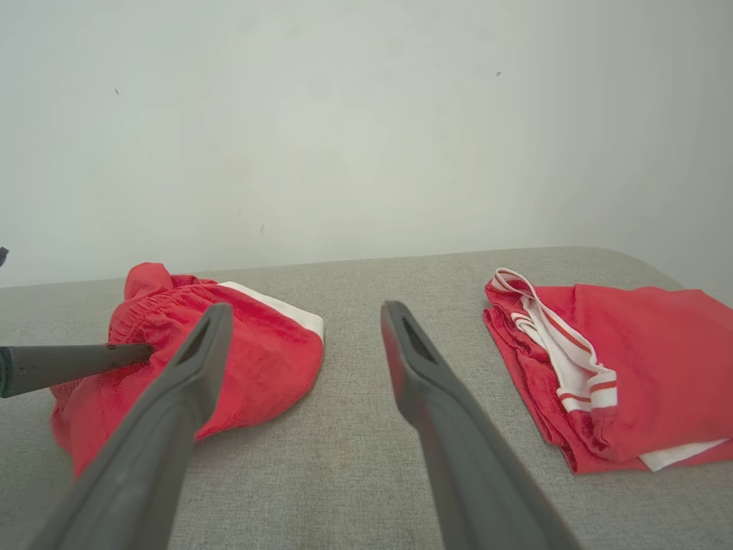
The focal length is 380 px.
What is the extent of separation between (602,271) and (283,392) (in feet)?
1.241

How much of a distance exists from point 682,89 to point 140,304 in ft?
2.465

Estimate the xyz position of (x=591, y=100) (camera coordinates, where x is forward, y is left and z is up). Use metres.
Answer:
(0.592, -0.320, 0.249)

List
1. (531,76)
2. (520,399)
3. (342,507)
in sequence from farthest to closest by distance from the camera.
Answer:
(531,76) → (520,399) → (342,507)

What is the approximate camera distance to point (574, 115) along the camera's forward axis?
600mm

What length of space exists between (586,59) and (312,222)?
0.452m

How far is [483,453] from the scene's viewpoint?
0.067 metres

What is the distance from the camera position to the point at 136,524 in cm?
5.0

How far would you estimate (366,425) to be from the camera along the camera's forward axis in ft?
0.806

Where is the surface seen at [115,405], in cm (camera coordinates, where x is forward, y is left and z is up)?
(20.8, 15.3, -7.9)

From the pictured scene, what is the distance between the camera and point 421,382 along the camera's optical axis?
3.31 inches

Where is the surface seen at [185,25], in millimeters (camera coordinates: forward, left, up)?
(523, 254, 353)

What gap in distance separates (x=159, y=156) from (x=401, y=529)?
628mm

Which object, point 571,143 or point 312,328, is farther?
point 571,143

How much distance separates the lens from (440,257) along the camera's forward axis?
0.487 meters

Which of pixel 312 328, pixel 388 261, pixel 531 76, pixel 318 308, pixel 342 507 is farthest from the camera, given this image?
pixel 531 76

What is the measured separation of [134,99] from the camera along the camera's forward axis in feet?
1.821

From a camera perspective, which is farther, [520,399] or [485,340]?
[485,340]

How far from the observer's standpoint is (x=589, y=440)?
0.218m

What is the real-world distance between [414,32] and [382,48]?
1.87 inches

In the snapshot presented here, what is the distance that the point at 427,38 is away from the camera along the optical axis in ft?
1.810

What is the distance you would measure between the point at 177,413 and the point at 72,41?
70.4 centimetres

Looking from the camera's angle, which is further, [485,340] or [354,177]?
[354,177]
